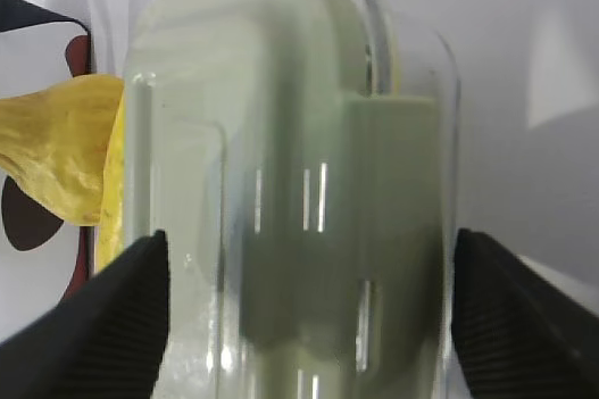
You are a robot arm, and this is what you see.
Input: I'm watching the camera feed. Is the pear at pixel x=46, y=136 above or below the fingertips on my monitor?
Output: The pear at pixel x=46, y=136 appears above the fingertips in the photo.
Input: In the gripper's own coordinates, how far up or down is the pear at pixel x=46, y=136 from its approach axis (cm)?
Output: Move 2.3 centimetres down.
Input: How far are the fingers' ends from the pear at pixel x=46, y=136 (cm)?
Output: 17.3 centimetres, roughly.
